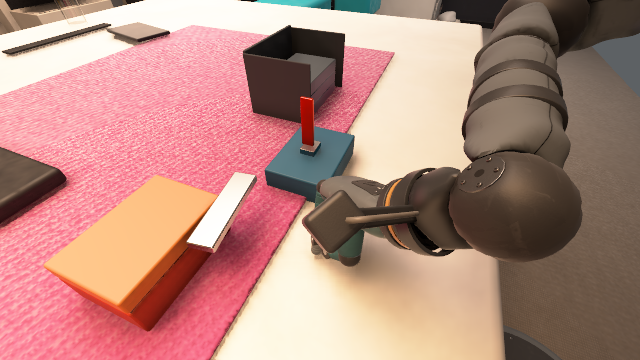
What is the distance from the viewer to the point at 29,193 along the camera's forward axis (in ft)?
1.278

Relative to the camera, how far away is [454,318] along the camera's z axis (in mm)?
297

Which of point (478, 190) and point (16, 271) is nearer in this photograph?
point (478, 190)

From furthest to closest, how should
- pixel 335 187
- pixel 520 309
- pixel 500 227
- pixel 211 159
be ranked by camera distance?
pixel 520 309 > pixel 211 159 > pixel 335 187 > pixel 500 227

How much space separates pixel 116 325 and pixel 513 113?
394mm

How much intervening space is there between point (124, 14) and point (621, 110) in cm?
332.5

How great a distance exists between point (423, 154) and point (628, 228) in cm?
153.6

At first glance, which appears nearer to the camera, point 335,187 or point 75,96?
point 335,187

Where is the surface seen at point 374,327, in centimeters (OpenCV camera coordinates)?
(5.7, 15.4, 29.0)

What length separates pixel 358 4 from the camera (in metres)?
2.526

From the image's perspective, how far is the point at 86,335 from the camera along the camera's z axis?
27.6 centimetres

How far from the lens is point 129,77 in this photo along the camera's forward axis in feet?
2.375

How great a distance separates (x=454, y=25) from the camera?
1.128 meters

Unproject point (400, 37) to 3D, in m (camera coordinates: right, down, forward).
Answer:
(0.293, -0.518, 1.008)

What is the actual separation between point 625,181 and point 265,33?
2.060m

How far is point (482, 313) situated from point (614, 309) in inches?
48.61

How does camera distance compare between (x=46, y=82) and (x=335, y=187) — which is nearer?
(x=335, y=187)

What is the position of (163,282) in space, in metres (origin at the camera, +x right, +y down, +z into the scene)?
(-0.157, 0.103, 0.278)

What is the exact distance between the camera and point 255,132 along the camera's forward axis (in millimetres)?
540

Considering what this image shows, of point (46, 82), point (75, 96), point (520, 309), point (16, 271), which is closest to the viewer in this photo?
point (16, 271)

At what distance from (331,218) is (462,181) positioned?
82mm

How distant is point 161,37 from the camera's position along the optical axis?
969 mm

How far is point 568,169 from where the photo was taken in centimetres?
162.6
